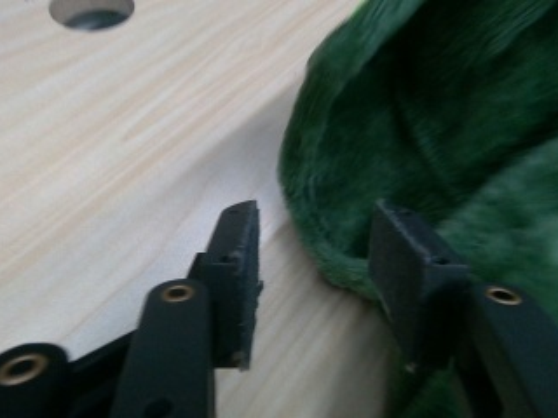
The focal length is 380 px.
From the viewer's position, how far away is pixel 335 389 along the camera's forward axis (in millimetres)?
143

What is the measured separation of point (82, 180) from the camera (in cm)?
17.4

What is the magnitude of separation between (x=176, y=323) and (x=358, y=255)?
4.74 inches

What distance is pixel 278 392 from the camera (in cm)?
14.0

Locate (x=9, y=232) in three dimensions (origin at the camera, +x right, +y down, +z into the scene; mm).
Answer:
(-112, 10, 157)

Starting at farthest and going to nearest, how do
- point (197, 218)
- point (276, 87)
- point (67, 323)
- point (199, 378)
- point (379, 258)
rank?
point (276, 87) > point (197, 218) > point (67, 323) > point (379, 258) > point (199, 378)

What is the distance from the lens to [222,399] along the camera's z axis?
0.136 m

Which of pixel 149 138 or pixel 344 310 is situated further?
pixel 149 138

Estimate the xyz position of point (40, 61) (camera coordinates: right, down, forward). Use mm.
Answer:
(-131, -81, 209)

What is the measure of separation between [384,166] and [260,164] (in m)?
0.062

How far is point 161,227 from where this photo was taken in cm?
16.7

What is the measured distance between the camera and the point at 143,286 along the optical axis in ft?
0.502

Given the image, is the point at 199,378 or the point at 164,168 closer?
the point at 199,378

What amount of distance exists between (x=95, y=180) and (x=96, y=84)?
2.50 inches

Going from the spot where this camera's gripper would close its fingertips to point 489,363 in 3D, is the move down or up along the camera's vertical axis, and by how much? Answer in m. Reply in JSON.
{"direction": "down", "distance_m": 0.017}

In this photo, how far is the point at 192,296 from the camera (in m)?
0.069

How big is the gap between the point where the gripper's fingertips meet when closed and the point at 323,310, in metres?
0.057

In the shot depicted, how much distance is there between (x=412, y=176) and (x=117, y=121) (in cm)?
15.2

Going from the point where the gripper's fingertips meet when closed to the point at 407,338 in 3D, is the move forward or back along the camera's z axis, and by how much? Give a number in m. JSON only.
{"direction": "back", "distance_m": 0.033}

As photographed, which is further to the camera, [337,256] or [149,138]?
[149,138]

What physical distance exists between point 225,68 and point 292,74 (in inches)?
1.57

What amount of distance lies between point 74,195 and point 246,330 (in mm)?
129

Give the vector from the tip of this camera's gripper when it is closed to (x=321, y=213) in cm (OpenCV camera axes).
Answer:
(0.9, -0.6, 5.8)

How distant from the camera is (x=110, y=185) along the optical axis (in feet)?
0.573

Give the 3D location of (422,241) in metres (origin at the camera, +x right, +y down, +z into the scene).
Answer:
(0.032, 0.007, 0.083)

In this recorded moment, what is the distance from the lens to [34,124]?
0.187 meters

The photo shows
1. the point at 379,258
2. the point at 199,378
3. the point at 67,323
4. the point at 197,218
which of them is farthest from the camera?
the point at 197,218
